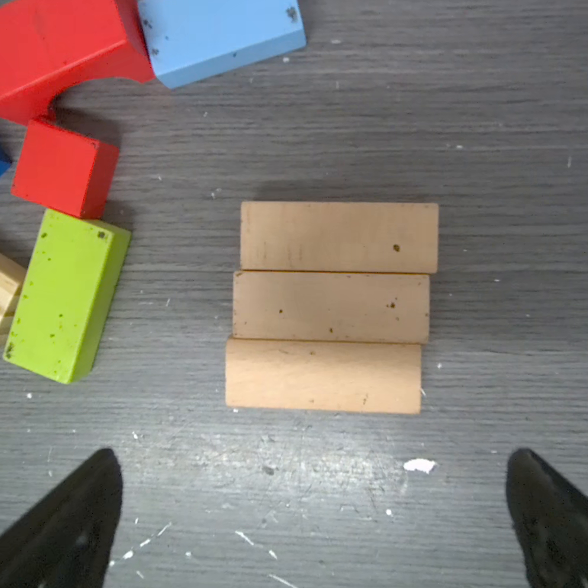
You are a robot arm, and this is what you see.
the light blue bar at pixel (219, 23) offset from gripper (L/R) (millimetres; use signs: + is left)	37
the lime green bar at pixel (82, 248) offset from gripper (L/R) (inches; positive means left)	4
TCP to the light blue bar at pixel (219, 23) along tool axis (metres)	0.11
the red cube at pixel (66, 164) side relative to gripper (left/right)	left
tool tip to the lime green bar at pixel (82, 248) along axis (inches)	3
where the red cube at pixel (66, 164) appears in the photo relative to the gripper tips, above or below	above
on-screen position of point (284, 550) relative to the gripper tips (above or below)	below
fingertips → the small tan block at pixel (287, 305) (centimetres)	6
